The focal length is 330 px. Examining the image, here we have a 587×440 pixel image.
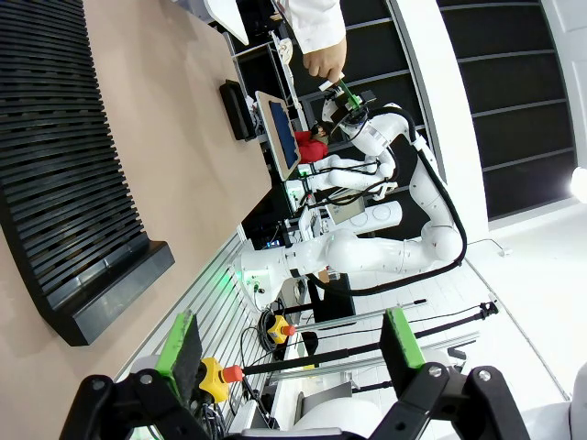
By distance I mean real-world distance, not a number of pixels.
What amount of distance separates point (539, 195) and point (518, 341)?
348.0 centimetres

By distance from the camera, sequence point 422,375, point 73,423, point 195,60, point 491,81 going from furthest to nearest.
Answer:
point 491,81 > point 195,60 > point 422,375 > point 73,423

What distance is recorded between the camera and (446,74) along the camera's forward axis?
162.53 inches

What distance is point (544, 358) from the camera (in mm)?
2294

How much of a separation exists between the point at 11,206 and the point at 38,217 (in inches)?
1.18

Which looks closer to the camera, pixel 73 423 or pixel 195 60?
pixel 73 423

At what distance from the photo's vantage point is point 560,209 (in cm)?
464.5

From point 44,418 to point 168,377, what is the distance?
21.8cm

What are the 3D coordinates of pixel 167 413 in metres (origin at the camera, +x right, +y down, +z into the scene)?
(-0.036, 0.054, 0.079)

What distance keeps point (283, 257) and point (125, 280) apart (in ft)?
2.61

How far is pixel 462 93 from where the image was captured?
4202 millimetres

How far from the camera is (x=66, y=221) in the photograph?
0.26m

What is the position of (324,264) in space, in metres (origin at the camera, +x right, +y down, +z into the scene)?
(0.101, 0.128, 1.072)

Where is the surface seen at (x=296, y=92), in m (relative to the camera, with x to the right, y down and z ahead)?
(0.055, -2.009, 4.759)

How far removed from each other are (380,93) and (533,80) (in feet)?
8.99

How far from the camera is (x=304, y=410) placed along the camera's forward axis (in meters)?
1.07

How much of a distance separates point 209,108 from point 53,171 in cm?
56.3

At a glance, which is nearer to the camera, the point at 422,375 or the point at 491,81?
the point at 422,375

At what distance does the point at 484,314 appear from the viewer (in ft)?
2.25

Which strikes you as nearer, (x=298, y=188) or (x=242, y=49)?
(x=298, y=188)

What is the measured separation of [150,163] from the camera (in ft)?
1.52

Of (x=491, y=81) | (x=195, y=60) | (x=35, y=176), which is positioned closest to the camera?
(x=35, y=176)

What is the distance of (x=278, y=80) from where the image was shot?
4528mm
